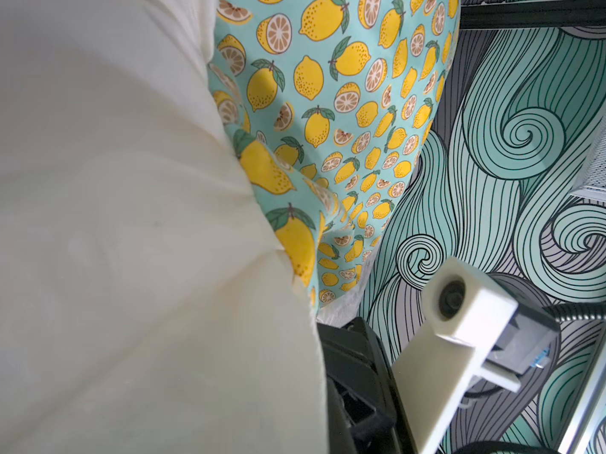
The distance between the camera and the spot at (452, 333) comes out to 12 centimeters.
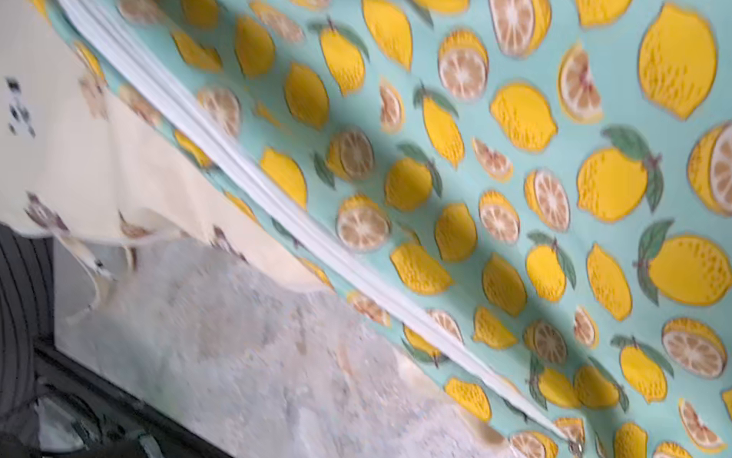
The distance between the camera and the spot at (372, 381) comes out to 30 centimeters.
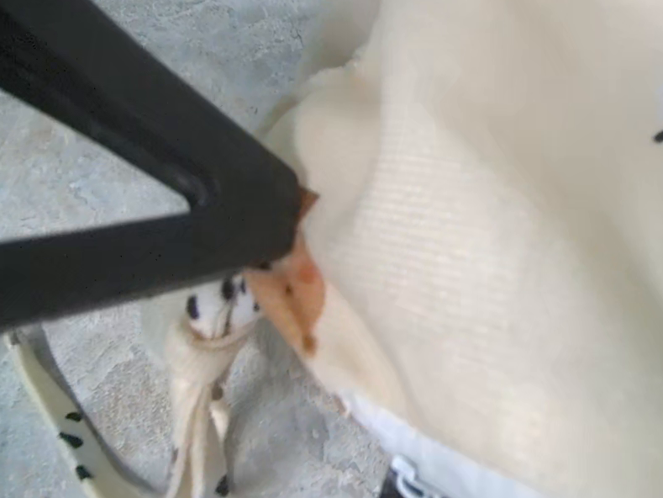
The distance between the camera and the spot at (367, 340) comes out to 9 centimeters.
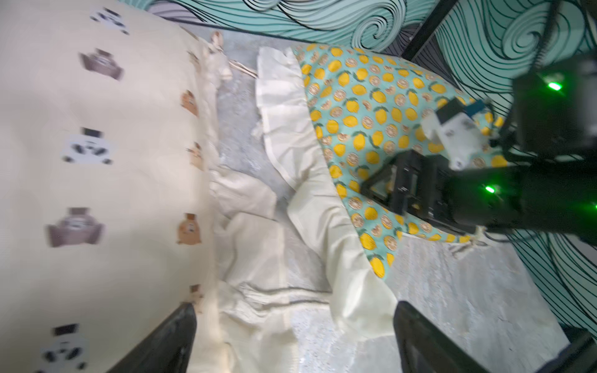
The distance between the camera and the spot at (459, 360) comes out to 6 centimeters.
